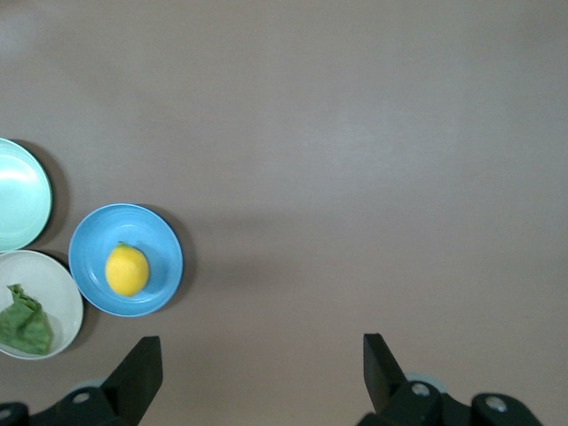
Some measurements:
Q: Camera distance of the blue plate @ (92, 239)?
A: 59.7 cm
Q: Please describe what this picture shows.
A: The picture shows a plain, light-coloured surface with a lemon on a blue plate, a green leafy item on a white plate, an empty turquoise plate at the left edge, and two black gripper fingers at the bottom.
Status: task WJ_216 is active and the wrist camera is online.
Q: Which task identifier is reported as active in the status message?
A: The active task identifier is WJ_216.
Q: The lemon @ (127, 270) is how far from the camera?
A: 55.0 cm
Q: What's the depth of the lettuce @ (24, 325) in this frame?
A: 61.0 cm
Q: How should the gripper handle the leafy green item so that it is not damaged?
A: It should be grasped lightly, with minimal closing force, so that it is not crushed or torn.
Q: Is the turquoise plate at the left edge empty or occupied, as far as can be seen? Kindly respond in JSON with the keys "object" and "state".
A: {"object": "turquoise plate", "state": "empty"}
